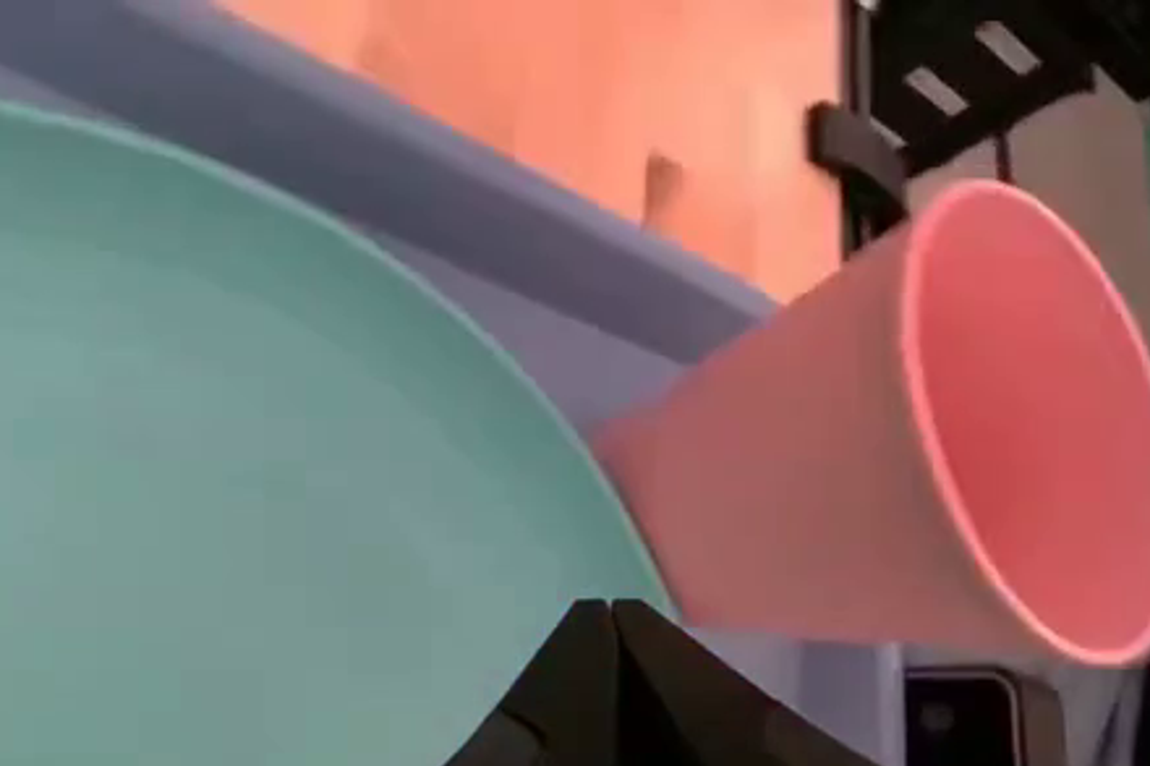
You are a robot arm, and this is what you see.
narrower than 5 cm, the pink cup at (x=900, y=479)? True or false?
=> false
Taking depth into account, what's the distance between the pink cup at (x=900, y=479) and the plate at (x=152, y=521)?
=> 12.7 cm
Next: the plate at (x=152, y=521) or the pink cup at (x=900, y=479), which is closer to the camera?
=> the pink cup
